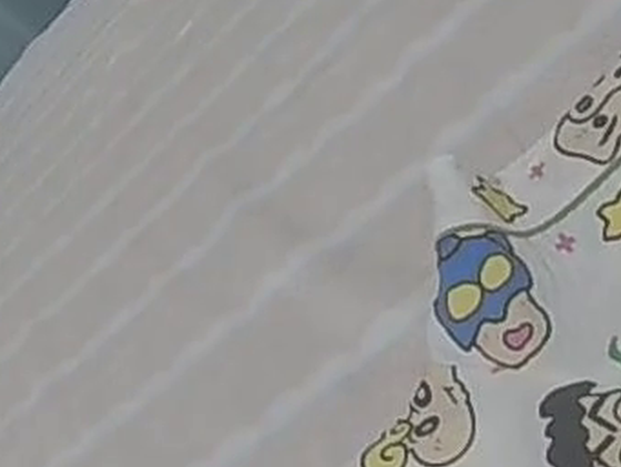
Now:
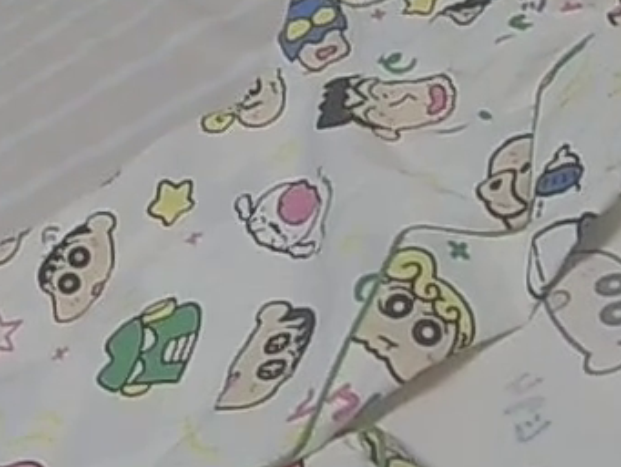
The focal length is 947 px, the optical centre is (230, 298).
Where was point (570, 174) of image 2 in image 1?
out of view
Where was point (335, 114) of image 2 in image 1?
out of view
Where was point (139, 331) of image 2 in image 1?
out of view
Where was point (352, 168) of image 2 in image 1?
out of view
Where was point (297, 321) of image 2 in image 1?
out of view
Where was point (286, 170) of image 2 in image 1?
out of view
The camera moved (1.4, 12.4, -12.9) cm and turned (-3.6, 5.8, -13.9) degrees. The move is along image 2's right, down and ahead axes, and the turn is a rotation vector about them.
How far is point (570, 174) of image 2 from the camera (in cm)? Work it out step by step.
Same point in image 1: out of view, so can't triangulate
Estimated depth: about 28.3 cm
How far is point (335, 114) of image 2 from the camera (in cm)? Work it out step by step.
Same point in image 1: out of view, so can't triangulate
Estimated depth: about 38.1 cm
